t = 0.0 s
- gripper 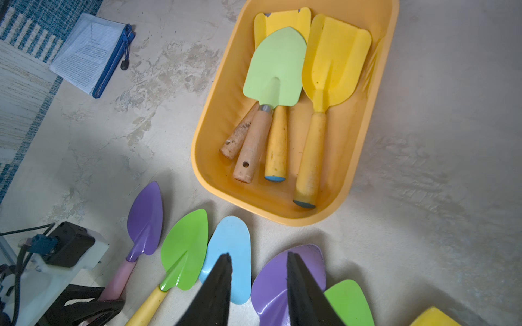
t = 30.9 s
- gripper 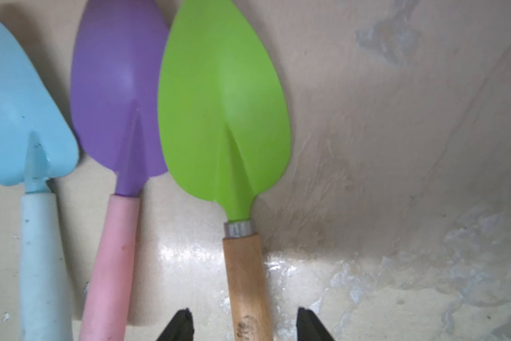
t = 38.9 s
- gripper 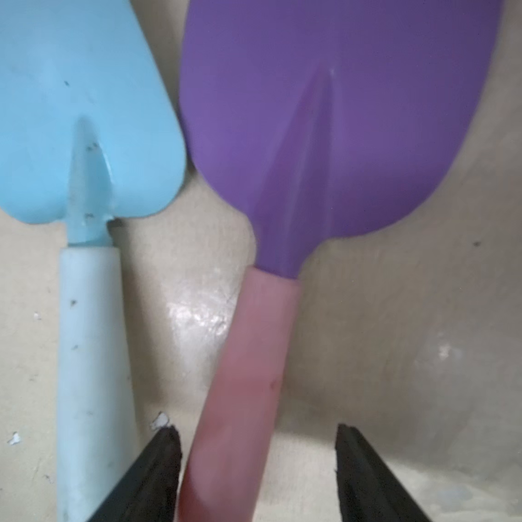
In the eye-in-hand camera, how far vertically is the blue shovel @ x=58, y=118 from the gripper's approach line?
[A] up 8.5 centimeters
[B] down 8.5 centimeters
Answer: [A]
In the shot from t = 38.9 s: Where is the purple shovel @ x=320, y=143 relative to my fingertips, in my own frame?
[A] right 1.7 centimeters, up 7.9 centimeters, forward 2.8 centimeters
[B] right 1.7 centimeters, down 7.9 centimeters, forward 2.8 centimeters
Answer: [A]
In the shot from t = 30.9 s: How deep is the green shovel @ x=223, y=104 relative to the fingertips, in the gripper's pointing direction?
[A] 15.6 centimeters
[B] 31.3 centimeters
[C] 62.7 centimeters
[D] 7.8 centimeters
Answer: [D]
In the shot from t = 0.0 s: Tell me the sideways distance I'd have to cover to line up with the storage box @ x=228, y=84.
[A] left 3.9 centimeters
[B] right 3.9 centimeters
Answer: [A]
